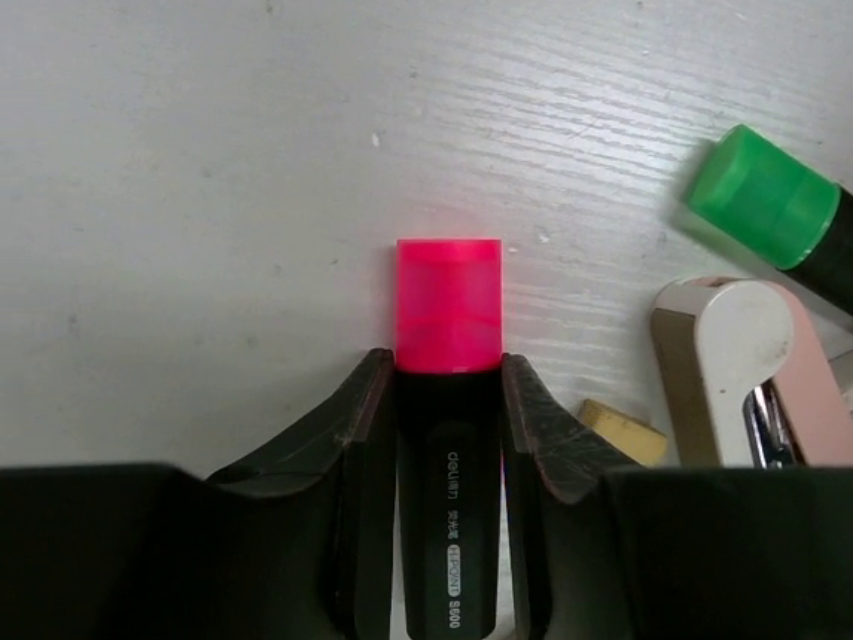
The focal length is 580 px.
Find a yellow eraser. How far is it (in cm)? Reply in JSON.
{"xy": [630, 435], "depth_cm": 15.2}
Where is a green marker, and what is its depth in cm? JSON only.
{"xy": [809, 226], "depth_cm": 14.8}
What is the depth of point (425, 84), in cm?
15.4
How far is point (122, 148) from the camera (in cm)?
14.7
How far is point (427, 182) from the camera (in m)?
0.15
